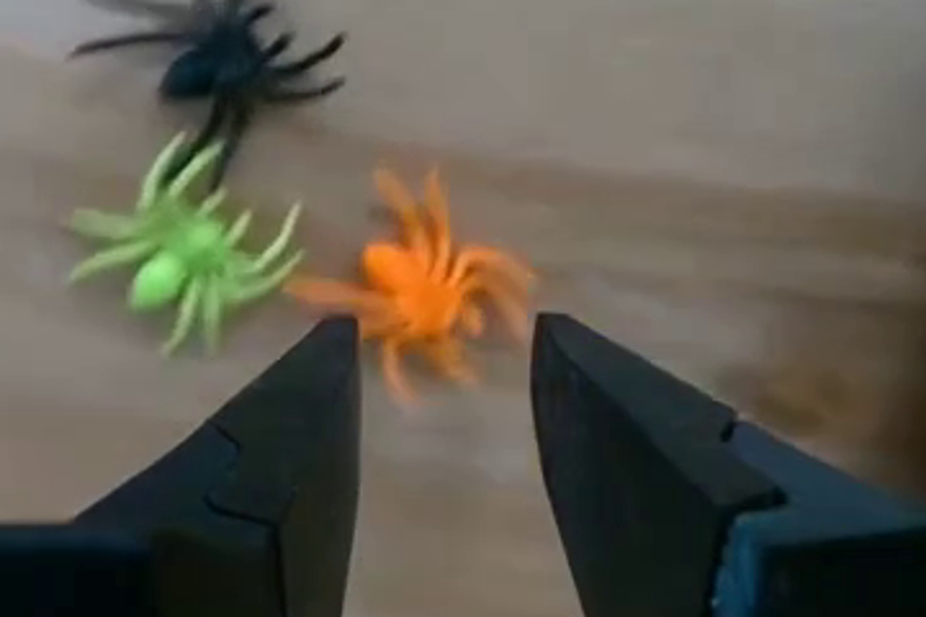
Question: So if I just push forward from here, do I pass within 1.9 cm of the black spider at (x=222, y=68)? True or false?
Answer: False

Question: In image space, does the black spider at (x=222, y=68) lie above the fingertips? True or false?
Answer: True.

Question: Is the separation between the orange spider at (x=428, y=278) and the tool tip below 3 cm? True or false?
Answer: True

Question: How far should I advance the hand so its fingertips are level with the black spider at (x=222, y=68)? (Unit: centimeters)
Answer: The forward offset of the black spider at (x=222, y=68) from the gripper's fingertips along the gripper's pointing direction is 1.9 cm.

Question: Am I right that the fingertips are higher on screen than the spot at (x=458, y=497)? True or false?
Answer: True.

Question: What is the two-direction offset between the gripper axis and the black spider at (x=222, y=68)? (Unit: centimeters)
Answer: The alignment correction needed for the black spider at (x=222, y=68) in the tool frame is 3.2 cm to the left and 3.3 cm up.

